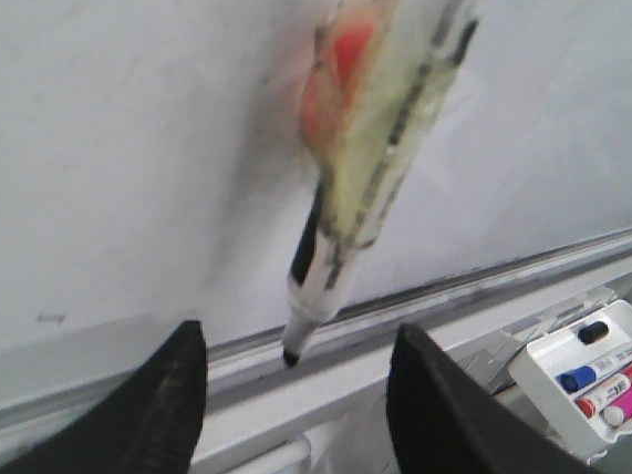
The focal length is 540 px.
Input: Depth-wise, the spot at 156,72 or the white tray at 590,377: which comes first?
Output: the spot at 156,72
Input: For this image, determine the depth of the spot at 586,1. [m] No need to be exact.
Output: ~0.15 m
Input: How far from the white tray at 590,377 is the spot at 458,30? [m] No need to be exact.
Output: ~0.46 m
Input: does the camera sit more than 0.04 m from the spot at 458,30
Output: yes
Input: Is the spot at 542,239 further away from the camera than the spot at 316,374?
Output: yes
Input: Which has more distance from the camera: the spot at 143,209 or the spot at 363,382?
Output: the spot at 363,382
Input: What's the length of the vector from the spot at 316,374 to the spot at 156,72? [m] No need to be exact.
Output: ~0.17 m
